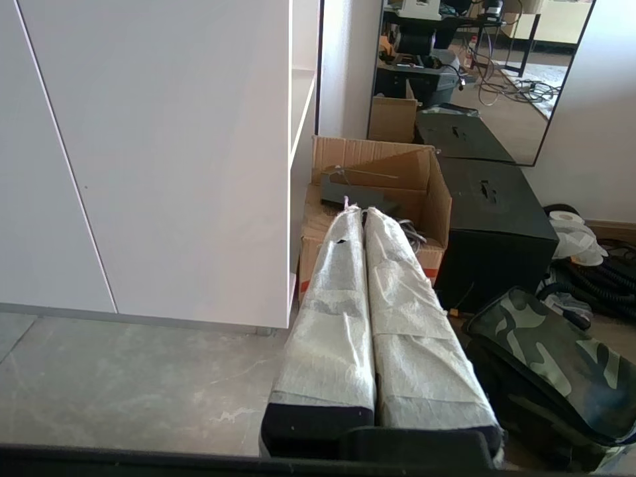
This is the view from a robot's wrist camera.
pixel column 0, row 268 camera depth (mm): 824
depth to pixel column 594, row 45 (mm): 1047
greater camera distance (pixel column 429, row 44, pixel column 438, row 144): pixel column 438, row 144
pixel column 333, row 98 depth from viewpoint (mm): 1186
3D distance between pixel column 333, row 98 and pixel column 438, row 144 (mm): 346
